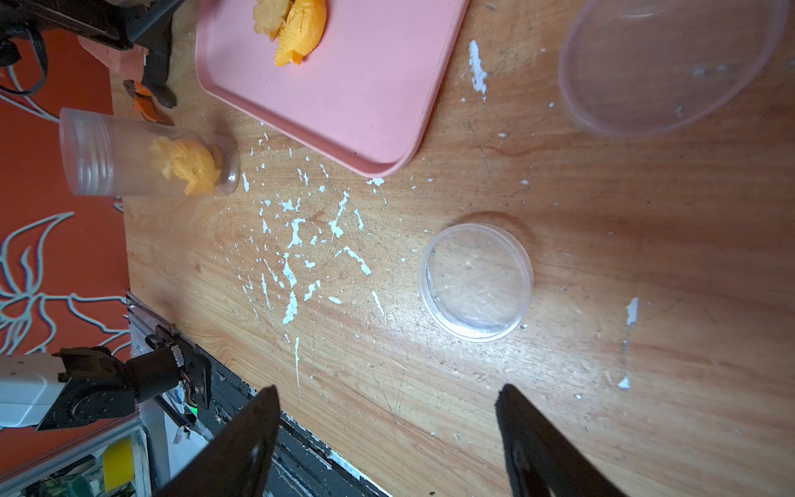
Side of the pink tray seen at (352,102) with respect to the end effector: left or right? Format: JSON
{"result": "left"}
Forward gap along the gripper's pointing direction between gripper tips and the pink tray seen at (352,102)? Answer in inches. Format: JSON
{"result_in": 6.5}
